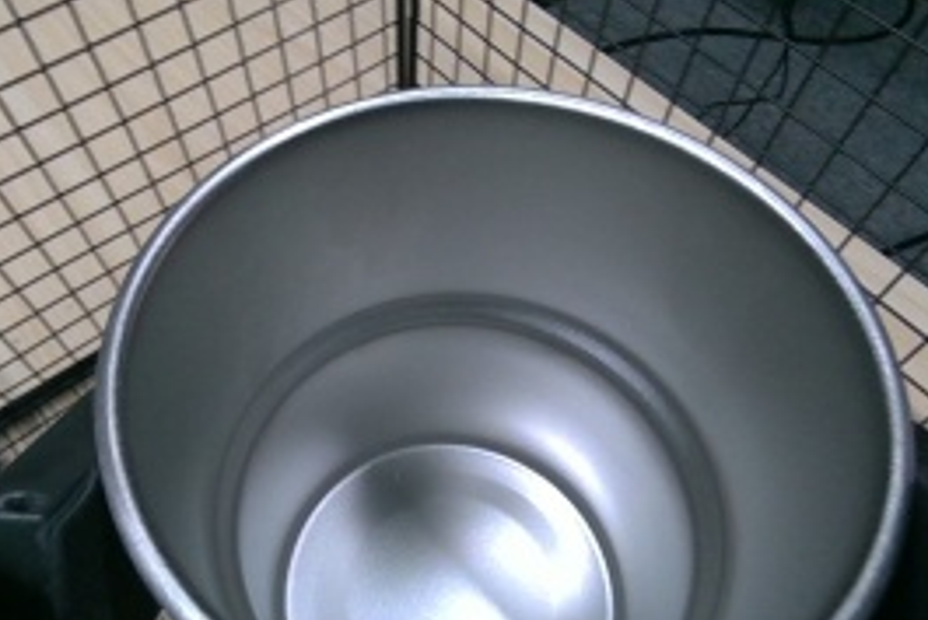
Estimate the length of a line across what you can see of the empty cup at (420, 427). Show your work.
True size ≈ 7.0 cm
Edges: (99, 427), (908, 427)
Size in the image = 908 - 99 = 809 px
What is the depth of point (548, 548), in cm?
11.5
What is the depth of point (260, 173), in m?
0.08
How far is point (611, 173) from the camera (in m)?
0.09
